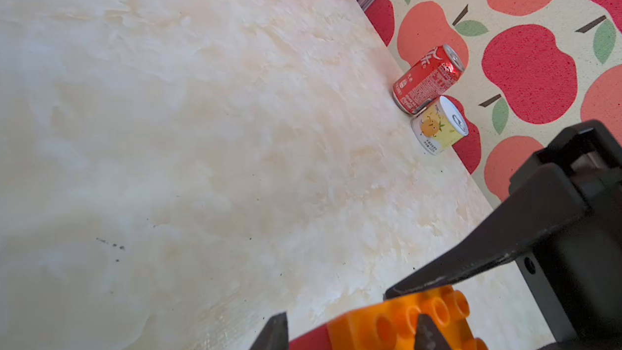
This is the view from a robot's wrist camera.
For the TCP to reach the lego located at <371, 335>, what translation is needed in the TCP frame in m? 0.006 m right, 0.000 m down and 0.002 m back.
